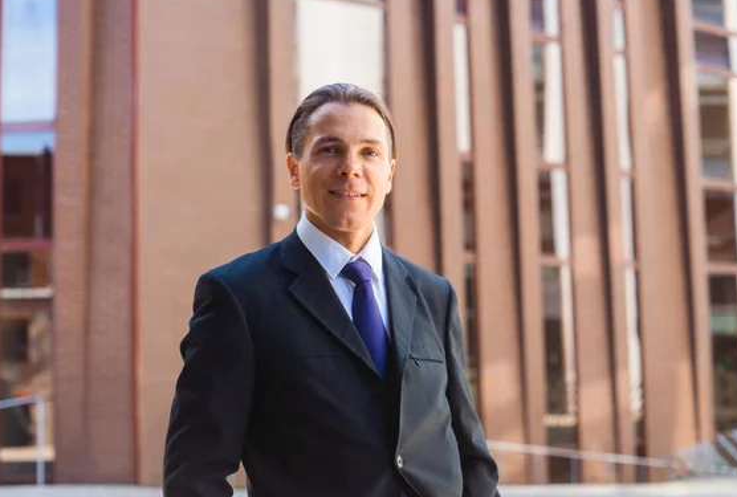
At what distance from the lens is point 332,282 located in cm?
158

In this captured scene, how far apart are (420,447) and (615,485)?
728 cm

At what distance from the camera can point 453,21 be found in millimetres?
8710

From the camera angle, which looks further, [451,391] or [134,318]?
[134,318]

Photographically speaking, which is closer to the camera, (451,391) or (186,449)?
(186,449)

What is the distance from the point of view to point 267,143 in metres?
7.76

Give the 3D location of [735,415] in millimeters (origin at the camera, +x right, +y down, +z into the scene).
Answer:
(3924, 1788, 9606)

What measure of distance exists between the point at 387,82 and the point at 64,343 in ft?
12.2

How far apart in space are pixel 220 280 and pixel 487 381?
7.27 m

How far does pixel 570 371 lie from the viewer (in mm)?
8956

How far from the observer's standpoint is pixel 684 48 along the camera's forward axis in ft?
32.3

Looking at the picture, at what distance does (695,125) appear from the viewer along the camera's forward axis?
32.6 ft

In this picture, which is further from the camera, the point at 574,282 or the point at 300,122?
the point at 574,282

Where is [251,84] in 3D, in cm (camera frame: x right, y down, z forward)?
(-102, -143, 782)

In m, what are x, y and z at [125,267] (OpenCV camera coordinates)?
(-1.97, 0.15, 7.27)

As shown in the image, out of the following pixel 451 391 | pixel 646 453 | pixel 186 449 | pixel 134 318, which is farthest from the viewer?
pixel 646 453

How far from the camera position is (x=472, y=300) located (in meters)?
8.69

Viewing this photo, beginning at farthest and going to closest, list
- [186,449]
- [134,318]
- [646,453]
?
1. [646,453]
2. [134,318]
3. [186,449]

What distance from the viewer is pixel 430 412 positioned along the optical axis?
5.05ft

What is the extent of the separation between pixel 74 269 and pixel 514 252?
13.7 ft

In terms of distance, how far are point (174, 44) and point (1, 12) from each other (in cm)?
142

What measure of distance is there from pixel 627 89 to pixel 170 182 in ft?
16.6

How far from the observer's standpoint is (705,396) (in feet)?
31.1
